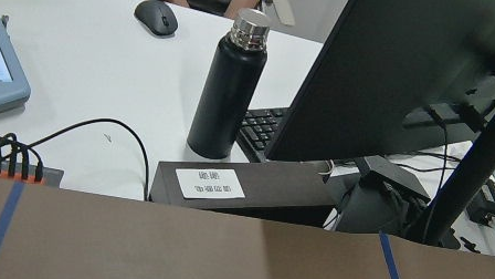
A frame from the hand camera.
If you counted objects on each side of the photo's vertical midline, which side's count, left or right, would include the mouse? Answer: left
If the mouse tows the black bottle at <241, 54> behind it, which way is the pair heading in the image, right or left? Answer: left
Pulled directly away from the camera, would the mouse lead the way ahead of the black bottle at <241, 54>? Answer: yes
